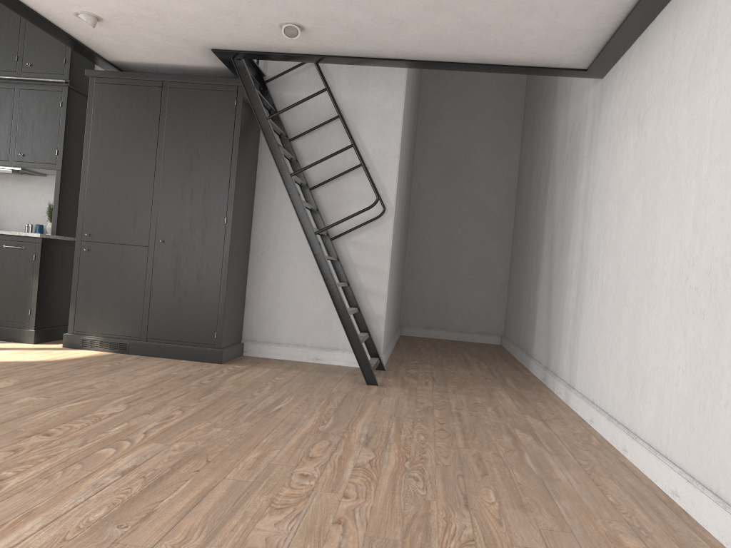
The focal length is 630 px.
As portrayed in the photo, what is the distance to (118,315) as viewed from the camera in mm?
5359

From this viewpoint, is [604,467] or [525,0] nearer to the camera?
[604,467]

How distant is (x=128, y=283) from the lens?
5.35 meters

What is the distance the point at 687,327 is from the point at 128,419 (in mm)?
2720

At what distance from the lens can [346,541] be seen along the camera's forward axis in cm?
201

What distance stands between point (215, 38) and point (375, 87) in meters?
1.66

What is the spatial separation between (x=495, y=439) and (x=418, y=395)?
1153mm

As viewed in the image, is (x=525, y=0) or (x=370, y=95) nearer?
(x=525, y=0)

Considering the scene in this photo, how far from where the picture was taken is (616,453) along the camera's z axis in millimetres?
3437

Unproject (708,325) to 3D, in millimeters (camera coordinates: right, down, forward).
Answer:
(1403, 186, 2589)

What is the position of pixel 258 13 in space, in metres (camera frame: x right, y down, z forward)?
(-0.69, -1.71, 4.07)

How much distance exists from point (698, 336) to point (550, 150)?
4285 mm

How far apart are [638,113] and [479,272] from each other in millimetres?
5496

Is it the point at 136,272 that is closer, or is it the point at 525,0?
the point at 525,0

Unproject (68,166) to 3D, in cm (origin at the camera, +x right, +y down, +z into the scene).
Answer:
(-268, -102, 571)

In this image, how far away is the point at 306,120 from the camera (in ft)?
19.1

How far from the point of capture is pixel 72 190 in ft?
19.1

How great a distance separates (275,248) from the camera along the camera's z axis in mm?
5844

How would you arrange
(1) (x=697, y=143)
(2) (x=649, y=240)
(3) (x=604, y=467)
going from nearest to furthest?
1. (1) (x=697, y=143)
2. (3) (x=604, y=467)
3. (2) (x=649, y=240)

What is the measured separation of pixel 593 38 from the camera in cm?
401

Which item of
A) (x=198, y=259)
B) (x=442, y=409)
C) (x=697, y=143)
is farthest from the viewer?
(x=198, y=259)

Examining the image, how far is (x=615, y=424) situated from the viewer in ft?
11.8

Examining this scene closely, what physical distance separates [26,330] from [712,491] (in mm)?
5195
